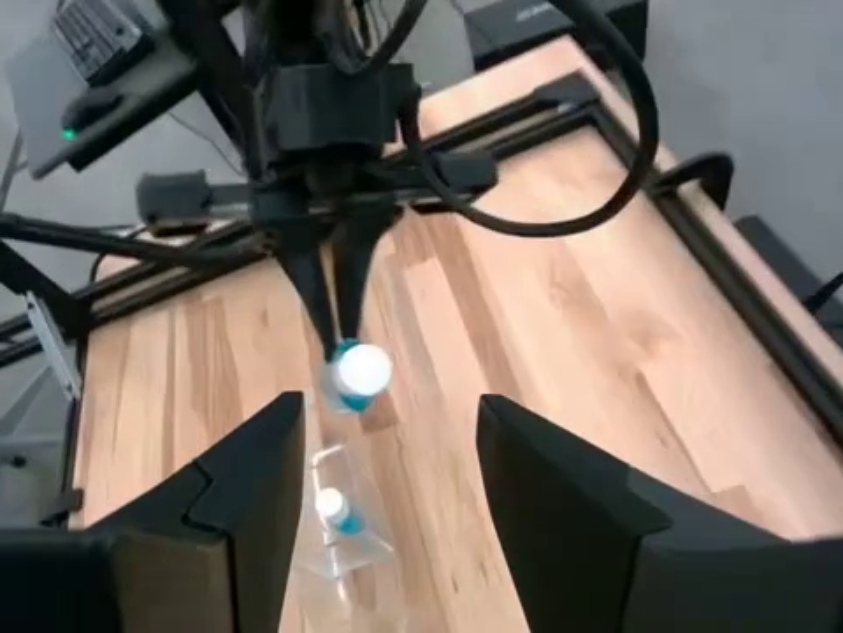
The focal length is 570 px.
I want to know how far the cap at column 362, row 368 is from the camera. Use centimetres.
24.4 centimetres.
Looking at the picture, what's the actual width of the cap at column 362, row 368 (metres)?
0.024 metres.
